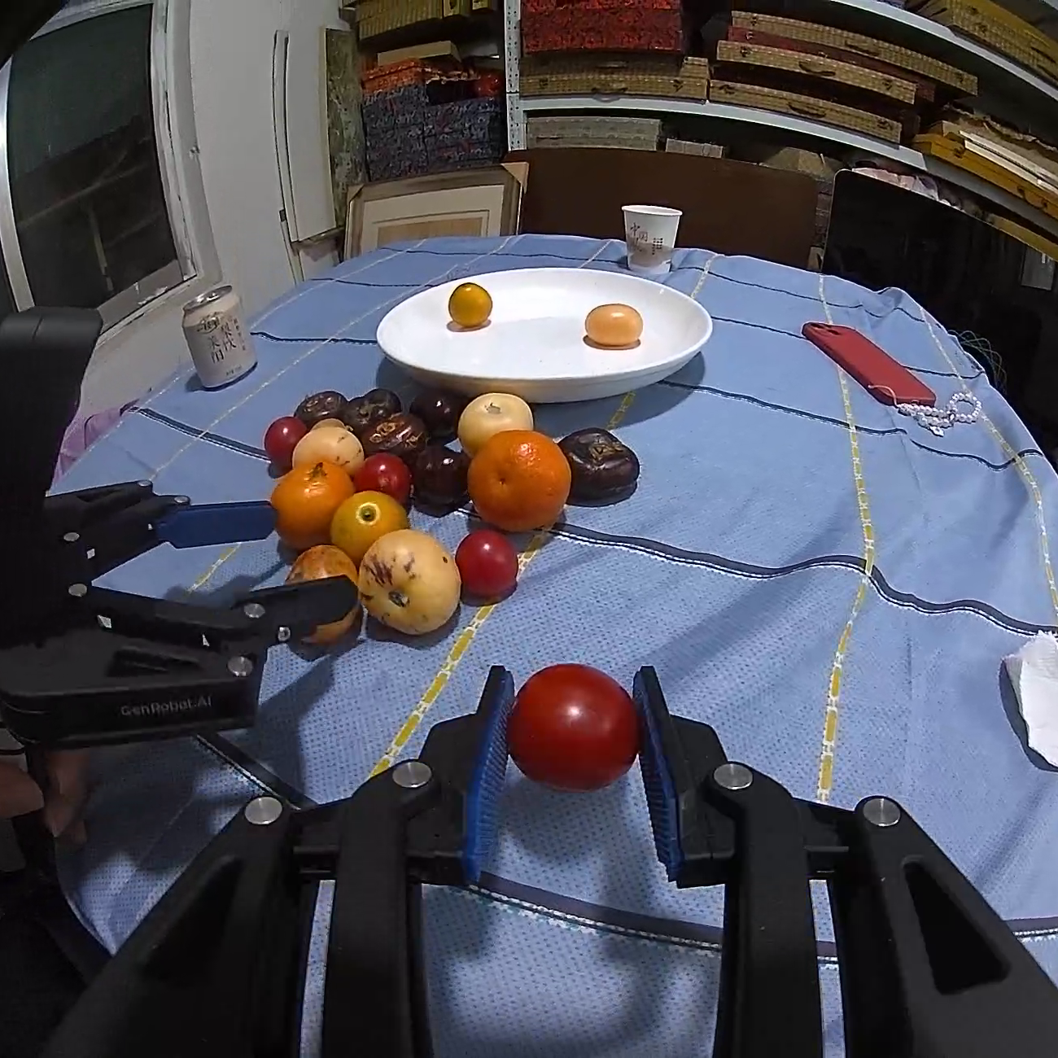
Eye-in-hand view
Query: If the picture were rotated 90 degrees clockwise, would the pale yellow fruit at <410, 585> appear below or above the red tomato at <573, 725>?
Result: above
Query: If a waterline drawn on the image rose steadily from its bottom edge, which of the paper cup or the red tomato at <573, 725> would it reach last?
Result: the paper cup
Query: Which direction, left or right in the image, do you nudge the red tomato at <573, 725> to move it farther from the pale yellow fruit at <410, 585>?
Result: right
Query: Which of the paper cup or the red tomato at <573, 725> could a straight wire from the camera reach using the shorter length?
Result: the red tomato
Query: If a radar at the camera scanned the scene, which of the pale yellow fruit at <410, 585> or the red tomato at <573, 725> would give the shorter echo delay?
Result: the red tomato
